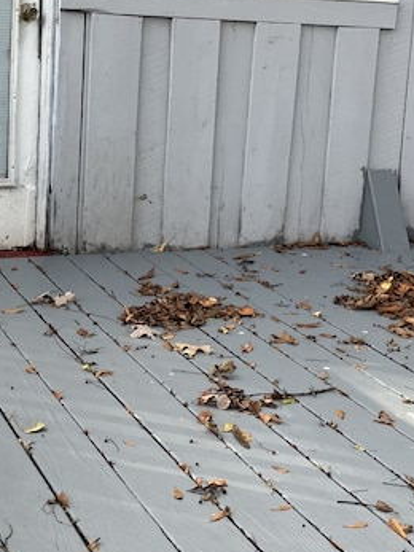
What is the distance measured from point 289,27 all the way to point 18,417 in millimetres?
2549

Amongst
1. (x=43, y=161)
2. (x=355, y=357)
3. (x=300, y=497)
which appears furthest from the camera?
(x=43, y=161)

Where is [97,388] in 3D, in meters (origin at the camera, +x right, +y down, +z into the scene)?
(-0.33, 0.34, 3.12)

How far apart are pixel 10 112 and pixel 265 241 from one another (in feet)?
4.52

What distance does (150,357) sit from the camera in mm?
3404

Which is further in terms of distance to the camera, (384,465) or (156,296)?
(156,296)

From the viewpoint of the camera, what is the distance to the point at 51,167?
444 cm

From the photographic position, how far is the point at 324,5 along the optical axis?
4.74 metres

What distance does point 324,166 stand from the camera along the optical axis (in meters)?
4.98

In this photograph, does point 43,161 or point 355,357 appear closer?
point 355,357

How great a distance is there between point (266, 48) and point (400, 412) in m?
2.18

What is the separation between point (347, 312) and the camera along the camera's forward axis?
4.02 meters

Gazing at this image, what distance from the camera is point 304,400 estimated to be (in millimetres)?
3130

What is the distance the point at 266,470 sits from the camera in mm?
2655

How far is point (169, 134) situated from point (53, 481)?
2.37m

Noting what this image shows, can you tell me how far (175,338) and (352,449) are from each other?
38.5 inches

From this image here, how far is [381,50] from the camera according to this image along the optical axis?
195 inches

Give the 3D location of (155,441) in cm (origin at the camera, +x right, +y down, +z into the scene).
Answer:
(-14, 44, 278)

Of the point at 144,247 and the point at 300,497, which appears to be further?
the point at 144,247

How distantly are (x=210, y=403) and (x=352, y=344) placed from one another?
0.81m

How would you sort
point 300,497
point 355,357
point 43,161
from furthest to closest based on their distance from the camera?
point 43,161 → point 355,357 → point 300,497

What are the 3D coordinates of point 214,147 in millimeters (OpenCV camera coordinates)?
(33, -599, 4706)

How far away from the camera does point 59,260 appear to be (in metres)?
4.46
